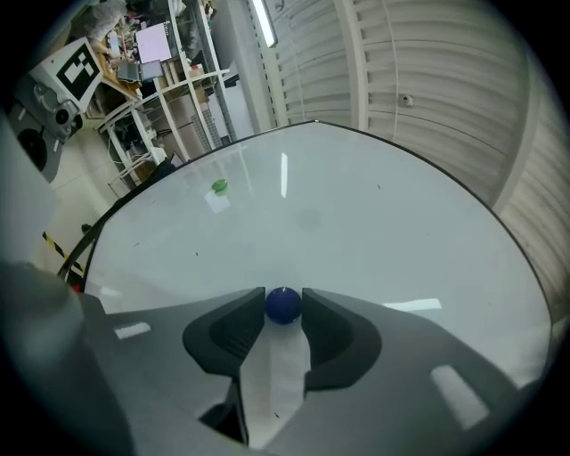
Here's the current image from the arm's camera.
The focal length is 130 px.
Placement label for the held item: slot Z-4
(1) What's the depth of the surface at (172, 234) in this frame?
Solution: 16.2 cm.
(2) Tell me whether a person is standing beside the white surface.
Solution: No, nobody is there.
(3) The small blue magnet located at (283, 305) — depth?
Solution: 10.5 cm.
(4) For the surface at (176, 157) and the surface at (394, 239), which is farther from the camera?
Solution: The surface at (176, 157).
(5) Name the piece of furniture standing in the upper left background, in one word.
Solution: Shelf
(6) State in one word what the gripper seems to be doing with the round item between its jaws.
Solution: Grasping
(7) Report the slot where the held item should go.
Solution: The held item should go in slot Z-4.
